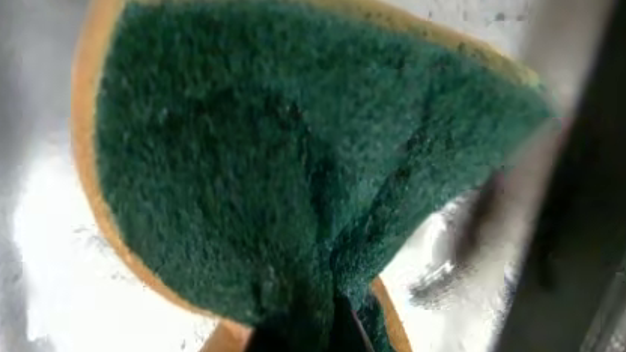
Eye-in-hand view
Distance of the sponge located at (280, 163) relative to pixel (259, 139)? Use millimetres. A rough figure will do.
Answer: 6 millimetres
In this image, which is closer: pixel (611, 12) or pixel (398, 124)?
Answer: Pixel (398, 124)
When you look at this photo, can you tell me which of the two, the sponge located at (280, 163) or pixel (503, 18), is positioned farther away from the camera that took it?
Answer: Pixel (503, 18)
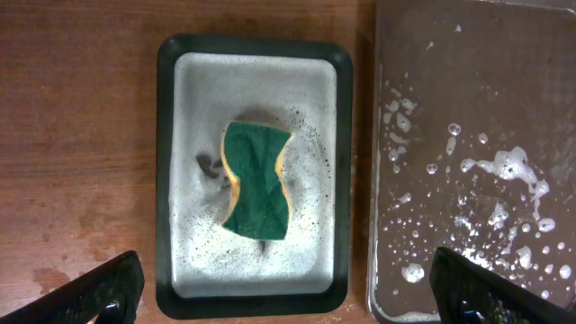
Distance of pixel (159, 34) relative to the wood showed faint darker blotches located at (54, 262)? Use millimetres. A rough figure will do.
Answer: 258 millimetres
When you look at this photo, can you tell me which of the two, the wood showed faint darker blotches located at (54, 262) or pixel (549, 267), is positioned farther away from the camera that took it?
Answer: Pixel (549, 267)
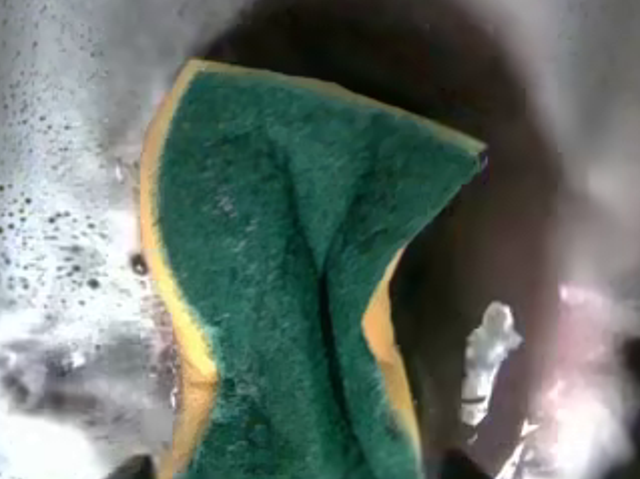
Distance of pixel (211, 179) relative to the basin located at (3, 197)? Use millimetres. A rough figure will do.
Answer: 67 millimetres
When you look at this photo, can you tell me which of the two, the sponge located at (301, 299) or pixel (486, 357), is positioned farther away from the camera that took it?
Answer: Pixel (486, 357)
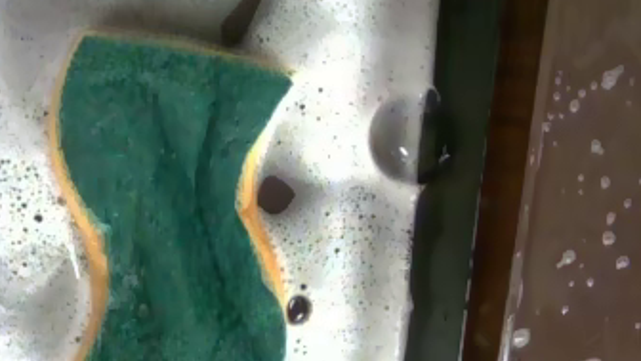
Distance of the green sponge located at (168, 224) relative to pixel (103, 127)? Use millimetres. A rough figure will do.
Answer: 33 millimetres
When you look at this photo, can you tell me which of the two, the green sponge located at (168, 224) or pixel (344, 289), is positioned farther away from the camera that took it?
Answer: Pixel (344, 289)
